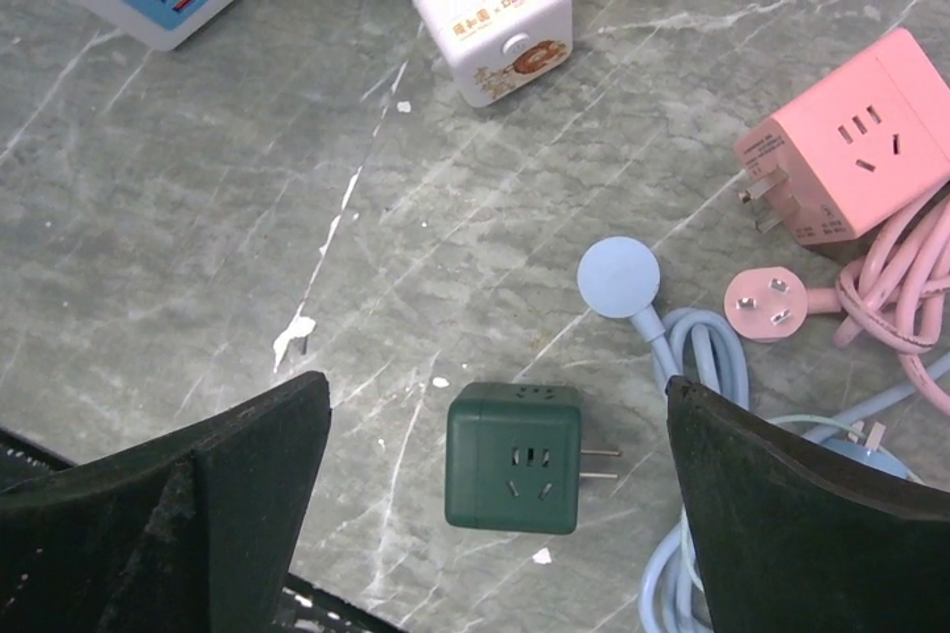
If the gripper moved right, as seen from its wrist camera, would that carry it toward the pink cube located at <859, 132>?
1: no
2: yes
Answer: 2: yes
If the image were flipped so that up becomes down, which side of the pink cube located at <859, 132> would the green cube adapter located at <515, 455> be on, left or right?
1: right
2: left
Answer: 2: left
